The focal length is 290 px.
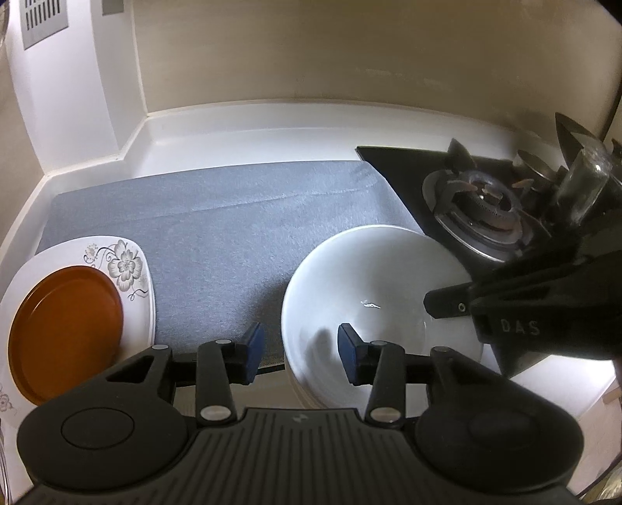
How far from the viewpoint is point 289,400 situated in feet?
0.678

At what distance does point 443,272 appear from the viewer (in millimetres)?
165

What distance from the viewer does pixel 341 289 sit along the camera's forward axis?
17.8 centimetres

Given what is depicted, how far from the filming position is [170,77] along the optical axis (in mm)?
371

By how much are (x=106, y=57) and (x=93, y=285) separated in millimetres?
287

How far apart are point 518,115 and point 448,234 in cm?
53.6

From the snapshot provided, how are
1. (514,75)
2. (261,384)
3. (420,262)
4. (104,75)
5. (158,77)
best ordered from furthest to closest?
(514,75) > (158,77) > (104,75) > (261,384) > (420,262)

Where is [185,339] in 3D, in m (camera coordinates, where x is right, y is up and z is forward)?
(-0.102, -0.066, 0.231)

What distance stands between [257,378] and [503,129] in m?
0.761

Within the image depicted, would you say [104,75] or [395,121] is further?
[395,121]

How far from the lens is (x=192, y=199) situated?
334 millimetres

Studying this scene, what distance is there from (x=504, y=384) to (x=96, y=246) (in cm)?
33.3

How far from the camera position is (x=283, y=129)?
47.8 cm

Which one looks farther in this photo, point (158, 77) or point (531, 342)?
point (158, 77)

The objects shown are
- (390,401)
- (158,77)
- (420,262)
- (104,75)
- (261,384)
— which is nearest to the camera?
(390,401)

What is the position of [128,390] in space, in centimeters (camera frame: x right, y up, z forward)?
(-4.7, -3.4, 6.2)

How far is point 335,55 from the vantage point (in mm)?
397

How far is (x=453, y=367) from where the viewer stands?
0.262 ft

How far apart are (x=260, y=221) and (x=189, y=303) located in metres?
0.122

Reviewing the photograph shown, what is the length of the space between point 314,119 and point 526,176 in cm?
44.0

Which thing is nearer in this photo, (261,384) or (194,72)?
(261,384)

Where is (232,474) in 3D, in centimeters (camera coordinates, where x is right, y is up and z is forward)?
(-1.3, -3.9, 4.2)

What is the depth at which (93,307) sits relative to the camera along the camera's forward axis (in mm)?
218
